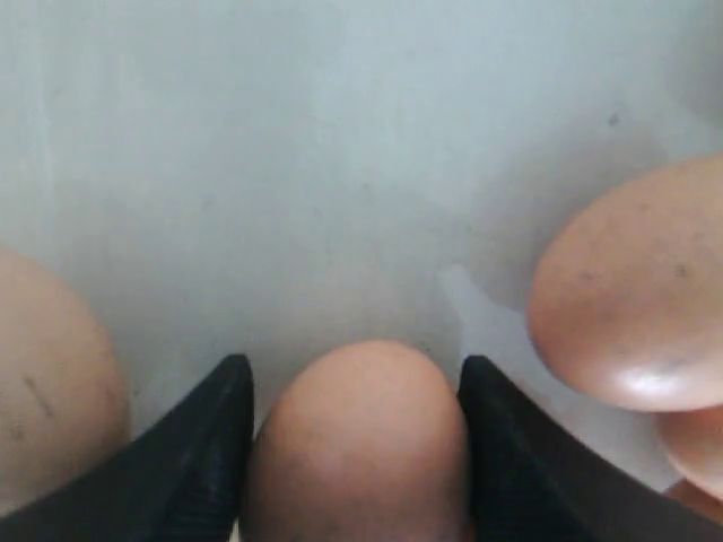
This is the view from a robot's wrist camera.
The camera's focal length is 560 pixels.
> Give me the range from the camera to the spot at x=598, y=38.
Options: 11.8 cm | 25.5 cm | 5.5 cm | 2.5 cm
11.8 cm
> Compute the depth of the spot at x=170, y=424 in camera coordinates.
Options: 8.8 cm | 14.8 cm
8.8 cm
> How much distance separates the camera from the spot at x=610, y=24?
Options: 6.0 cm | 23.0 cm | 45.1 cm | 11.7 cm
11.7 cm
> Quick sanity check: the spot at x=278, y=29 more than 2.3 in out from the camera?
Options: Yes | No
Yes
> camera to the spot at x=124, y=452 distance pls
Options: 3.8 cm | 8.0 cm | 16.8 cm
8.0 cm
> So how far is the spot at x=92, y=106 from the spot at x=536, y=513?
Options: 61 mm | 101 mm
101 mm
